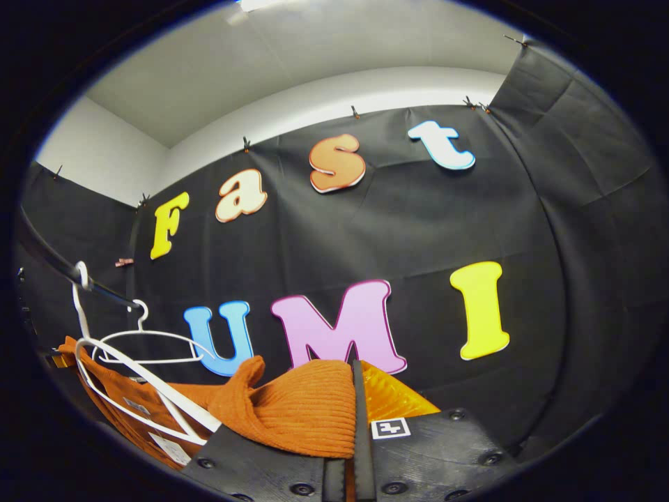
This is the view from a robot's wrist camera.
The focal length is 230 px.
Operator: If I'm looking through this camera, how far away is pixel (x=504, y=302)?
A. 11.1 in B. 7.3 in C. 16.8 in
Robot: C
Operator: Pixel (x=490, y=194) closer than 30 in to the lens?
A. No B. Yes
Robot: B
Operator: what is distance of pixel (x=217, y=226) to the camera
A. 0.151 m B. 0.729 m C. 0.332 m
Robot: B
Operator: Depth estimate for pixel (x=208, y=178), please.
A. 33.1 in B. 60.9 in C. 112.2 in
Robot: A
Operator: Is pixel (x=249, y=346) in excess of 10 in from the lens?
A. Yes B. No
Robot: A
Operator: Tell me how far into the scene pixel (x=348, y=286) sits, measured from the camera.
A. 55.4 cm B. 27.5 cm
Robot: A
